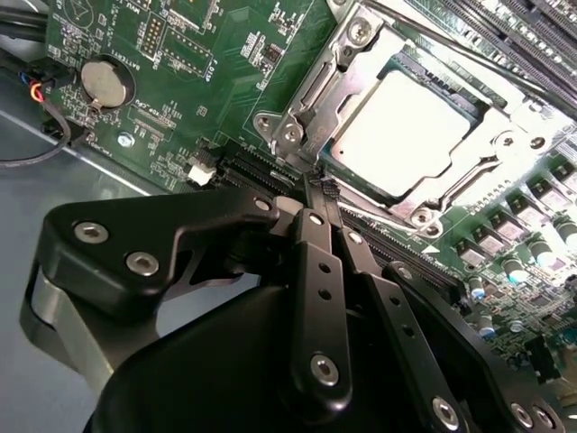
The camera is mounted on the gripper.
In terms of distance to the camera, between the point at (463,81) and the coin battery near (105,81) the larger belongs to the coin battery near (105,81).
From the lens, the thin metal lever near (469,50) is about 12 centimetres away.
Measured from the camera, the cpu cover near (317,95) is 14 centimetres away.
